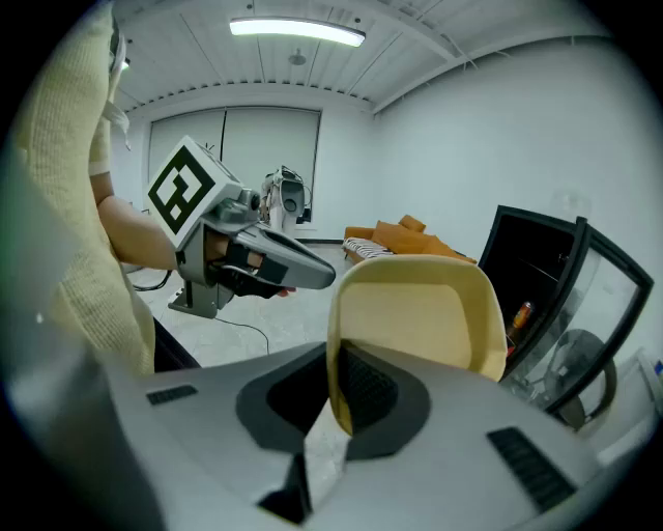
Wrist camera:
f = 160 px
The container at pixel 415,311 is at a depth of 13 centimetres.
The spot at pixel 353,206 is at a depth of 290 centimetres.
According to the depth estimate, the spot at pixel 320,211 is 289 centimetres from the camera.
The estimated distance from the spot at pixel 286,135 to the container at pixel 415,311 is 341 centimetres.
